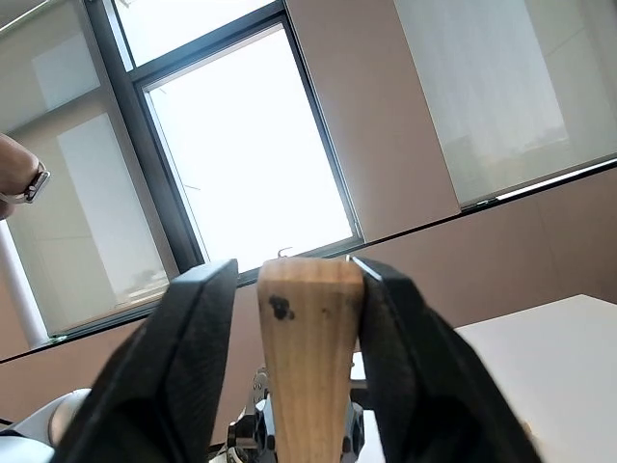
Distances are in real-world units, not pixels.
Operator: Point [318, 116] to point [138, 90], how far?
Robot: 96 centimetres.
Operator: Guess how far point [275, 262] is from the lens.
Robot: 9 centimetres.
Operator: Let me check the distance from point [275, 262] to point [573, 41].
Robot: 202 centimetres.
Operator: Measure point [452, 123] to point [182, 219], straight line.
Robot: 144 centimetres.
